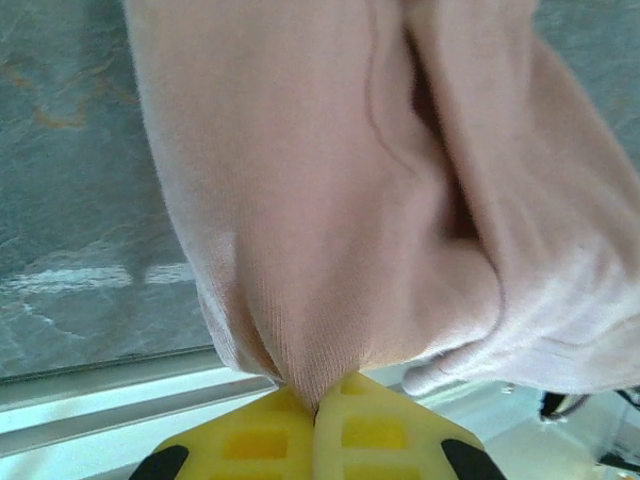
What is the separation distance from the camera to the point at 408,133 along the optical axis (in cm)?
19.6

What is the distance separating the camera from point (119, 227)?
146 mm

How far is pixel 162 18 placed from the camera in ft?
0.418

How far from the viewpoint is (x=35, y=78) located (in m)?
0.121

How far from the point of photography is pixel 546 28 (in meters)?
0.267

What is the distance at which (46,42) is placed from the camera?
12.0cm

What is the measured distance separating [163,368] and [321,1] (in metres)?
0.160

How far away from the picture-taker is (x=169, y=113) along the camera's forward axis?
12.6 cm

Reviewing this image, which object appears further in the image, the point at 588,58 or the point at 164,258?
the point at 588,58

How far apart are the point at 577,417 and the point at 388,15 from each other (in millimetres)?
561

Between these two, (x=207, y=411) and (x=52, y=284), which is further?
(x=207, y=411)

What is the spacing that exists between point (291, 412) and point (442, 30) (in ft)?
0.630

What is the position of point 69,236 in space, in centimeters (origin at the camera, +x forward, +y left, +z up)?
(13.8, 8.4, 0.1)

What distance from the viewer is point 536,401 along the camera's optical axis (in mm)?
434

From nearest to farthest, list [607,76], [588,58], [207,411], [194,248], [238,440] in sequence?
[238,440] < [194,248] < [207,411] < [588,58] < [607,76]

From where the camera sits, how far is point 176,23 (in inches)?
5.09

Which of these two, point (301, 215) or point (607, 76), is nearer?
point (301, 215)

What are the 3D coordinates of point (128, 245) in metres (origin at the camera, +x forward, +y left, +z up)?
(0.150, 0.070, -0.002)

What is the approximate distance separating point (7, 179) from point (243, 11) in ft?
0.305

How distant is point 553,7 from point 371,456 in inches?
11.99

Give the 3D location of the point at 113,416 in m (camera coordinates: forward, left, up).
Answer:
(0.162, 0.082, -0.070)

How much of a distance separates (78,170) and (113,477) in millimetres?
127

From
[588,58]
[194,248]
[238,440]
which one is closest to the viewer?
[238,440]
